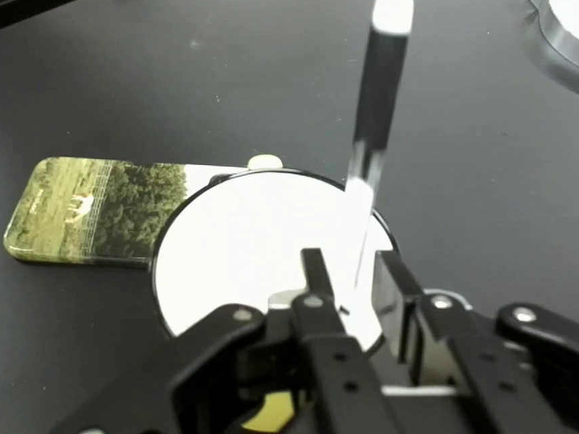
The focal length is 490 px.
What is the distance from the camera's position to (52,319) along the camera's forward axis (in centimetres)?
25.3

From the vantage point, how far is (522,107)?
37.8cm

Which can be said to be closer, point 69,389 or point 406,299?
point 406,299

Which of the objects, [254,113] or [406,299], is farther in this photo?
[254,113]

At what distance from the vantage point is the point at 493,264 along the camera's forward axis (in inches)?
11.54

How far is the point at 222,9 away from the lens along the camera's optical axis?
0.43 metres

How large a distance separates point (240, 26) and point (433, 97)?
0.560ft

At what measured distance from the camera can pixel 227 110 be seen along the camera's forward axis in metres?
0.36

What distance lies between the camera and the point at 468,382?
0.09 m

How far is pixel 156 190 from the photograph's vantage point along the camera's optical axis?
0.30 m

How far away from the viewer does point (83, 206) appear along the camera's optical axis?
0.941 feet

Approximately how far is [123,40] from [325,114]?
0.592 ft

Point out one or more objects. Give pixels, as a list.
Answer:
- pen (378,95)

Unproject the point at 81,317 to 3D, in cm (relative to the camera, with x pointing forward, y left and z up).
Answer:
(25.4, 11.0, -5.3)

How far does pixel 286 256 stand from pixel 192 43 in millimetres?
279

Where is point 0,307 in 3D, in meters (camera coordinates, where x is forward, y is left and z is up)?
(0.255, 0.154, -0.048)

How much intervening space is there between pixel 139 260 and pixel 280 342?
0.559ft

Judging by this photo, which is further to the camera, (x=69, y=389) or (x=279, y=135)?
(x=279, y=135)
